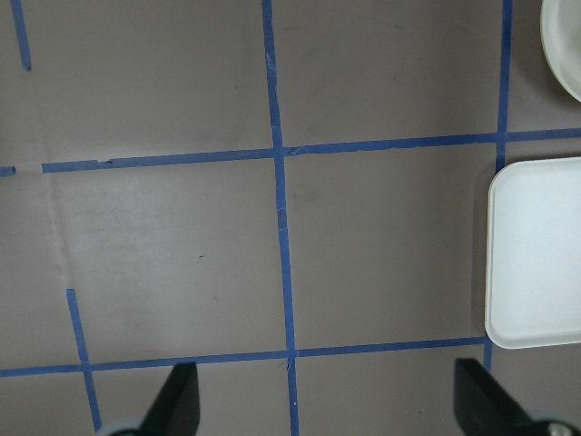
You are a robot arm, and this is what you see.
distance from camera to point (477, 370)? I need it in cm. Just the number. 13.3
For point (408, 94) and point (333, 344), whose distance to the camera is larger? point (333, 344)
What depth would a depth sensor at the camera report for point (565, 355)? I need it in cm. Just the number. 51.4
